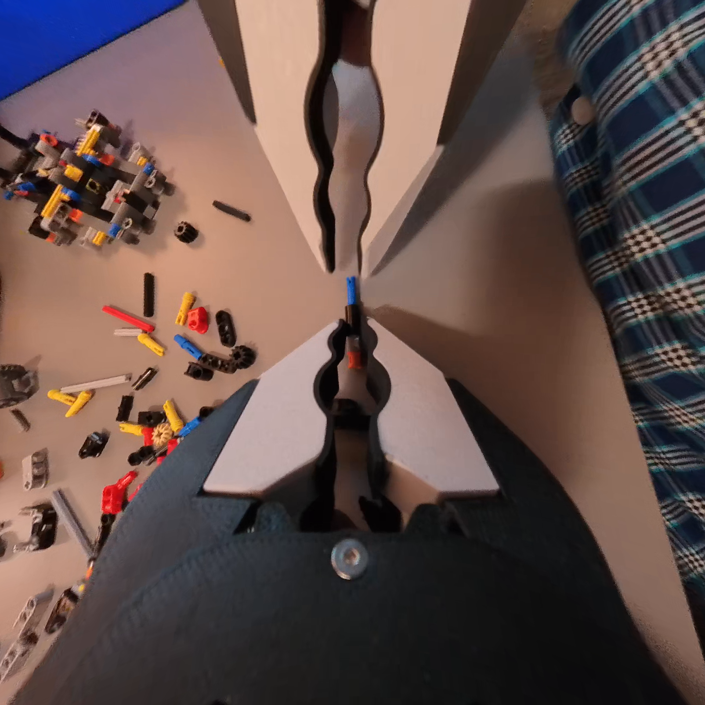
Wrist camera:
Next, the distance between the surface at [450, 496] and the surface at [230, 378]. A rough figure will do.
about 0.14 meters
How much more distant than the surface at [230, 378] is the surface at [189, 208]? A rough figure will do.
about 0.03 meters
Is the surface at [257, 116] nearer the camera than the surface at [488, 369], or is it the reverse?
the surface at [257, 116]
Estimate the distance from the camera to the surface at [450, 496]. A rough figure will do.
about 0.06 meters
What's the distance between the surface at [450, 349] and the surface at [257, 116]? A rough figure will do.
about 0.12 meters
Estimate how far the surface at [488, 369] lies from the surface at [380, 256] in the physical scene. A rough figure will do.
about 0.07 meters
Does the surface at [450, 349] fall at a range of less than 0.06 meters from the camera? Yes or no?
no
